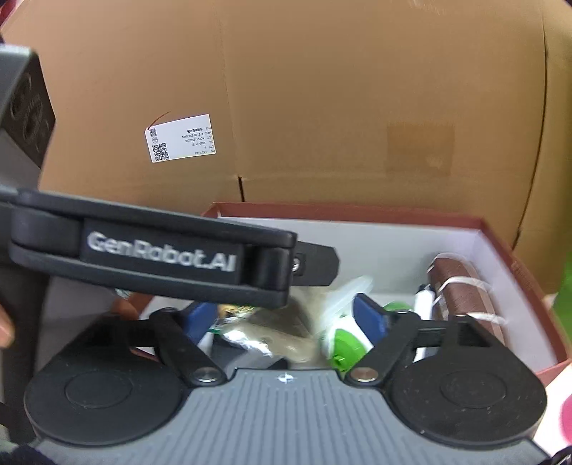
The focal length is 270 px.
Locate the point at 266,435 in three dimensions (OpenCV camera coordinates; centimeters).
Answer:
(-0.4, 3.7, 4.0)

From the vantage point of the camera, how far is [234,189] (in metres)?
0.260

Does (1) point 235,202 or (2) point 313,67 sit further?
(1) point 235,202

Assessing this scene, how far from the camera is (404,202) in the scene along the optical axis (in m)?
0.244

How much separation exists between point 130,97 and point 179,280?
10.37 inches

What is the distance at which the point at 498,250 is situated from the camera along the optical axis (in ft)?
0.604

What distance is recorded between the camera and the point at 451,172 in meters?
0.220

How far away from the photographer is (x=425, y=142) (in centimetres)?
20.9

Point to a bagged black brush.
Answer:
(282,340)

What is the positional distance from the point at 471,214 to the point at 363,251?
0.130m

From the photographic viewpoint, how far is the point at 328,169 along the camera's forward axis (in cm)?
23.8

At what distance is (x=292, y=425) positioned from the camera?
0.042m

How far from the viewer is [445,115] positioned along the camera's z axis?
7.54 inches

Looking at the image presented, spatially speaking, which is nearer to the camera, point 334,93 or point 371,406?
point 371,406

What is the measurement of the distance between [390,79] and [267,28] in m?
0.112

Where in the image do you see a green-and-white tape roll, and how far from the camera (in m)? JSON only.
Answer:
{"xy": [344, 349], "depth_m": 0.179}

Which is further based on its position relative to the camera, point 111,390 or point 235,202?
point 235,202

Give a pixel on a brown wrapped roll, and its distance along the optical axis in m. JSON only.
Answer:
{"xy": [460, 290], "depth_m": 0.179}

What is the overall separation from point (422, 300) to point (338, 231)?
105 mm

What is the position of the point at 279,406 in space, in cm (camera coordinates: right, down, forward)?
(-0.2, 3.6, 4.8)
